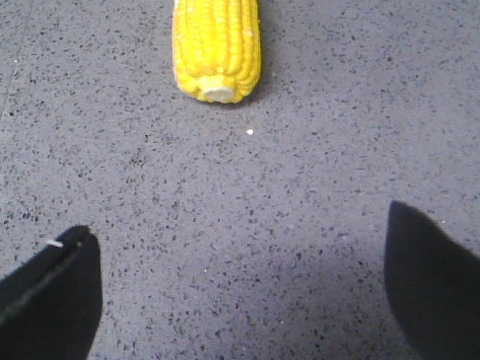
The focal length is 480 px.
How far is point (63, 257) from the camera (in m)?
0.096
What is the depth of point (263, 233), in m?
0.257
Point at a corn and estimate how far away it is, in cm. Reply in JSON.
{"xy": [216, 22], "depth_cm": 26.9}
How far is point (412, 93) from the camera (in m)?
0.296
